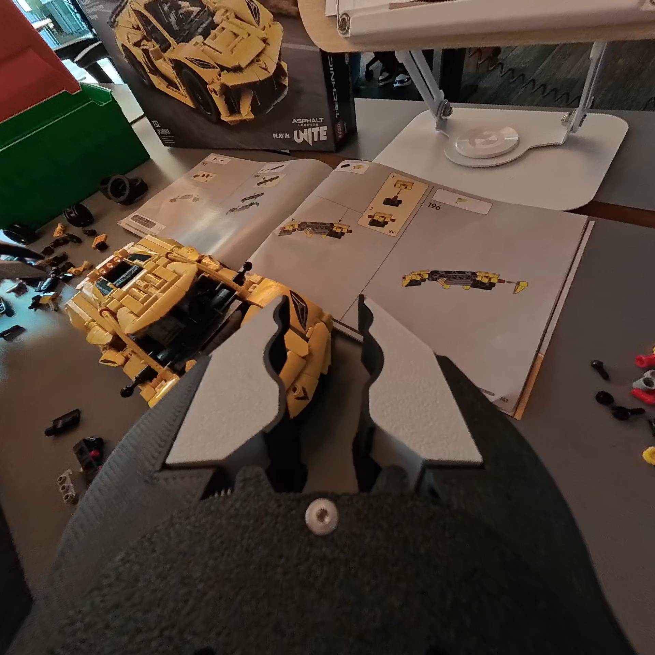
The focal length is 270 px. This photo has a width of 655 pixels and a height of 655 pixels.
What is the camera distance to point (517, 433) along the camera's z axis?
68 millimetres

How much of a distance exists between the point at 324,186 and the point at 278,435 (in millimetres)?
302

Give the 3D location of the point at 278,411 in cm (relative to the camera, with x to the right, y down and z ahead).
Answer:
(-1.3, 2.3, 7.4)

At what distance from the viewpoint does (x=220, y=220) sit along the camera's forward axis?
1.126 feet

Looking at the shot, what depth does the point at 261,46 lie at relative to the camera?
0.319m

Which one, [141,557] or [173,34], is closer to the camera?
[141,557]

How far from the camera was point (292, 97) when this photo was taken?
348 millimetres

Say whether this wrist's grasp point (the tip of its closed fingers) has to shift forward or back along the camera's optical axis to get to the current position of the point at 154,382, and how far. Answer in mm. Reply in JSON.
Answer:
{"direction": "forward", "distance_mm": 37}

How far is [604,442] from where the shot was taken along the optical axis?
0.500 ft

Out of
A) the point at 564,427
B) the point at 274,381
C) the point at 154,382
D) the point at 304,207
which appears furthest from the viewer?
the point at 304,207

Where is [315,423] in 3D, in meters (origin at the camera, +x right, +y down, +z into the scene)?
(-0.009, 0.068, 0.194)

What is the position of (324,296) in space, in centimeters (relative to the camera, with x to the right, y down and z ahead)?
(-0.3, -2.7, 24.4)

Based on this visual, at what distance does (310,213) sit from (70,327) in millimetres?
300

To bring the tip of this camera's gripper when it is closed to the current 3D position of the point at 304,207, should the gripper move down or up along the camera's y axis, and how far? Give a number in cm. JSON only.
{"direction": "up", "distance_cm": 11.6}

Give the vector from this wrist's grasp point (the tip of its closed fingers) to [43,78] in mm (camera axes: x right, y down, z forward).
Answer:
(-779, -670, 603)

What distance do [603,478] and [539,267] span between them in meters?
0.148

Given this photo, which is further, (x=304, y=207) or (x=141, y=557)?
(x=304, y=207)

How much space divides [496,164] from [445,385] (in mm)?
309

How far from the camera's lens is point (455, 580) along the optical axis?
0.042 m

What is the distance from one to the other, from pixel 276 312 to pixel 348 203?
21.6cm

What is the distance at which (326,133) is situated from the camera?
0.364 m

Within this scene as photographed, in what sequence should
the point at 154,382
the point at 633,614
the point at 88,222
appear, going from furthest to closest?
the point at 88,222
the point at 154,382
the point at 633,614

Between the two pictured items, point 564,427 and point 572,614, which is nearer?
point 572,614

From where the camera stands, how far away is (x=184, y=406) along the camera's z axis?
0.248 feet

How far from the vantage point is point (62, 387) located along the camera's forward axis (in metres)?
0.267

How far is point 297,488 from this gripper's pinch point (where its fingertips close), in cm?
12.0

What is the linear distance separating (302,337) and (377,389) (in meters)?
0.118
